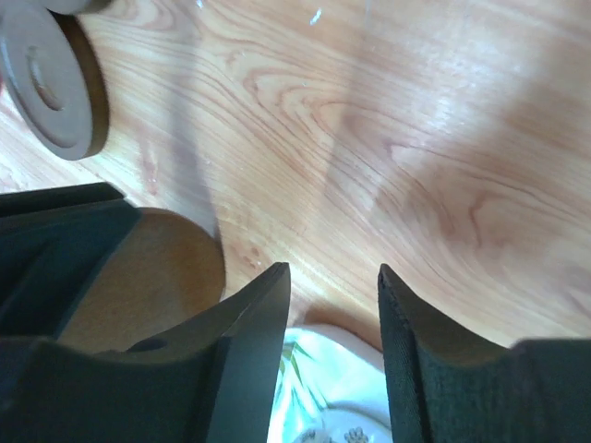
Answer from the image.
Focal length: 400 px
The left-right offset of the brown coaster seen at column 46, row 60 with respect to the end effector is 18.7 cm left.
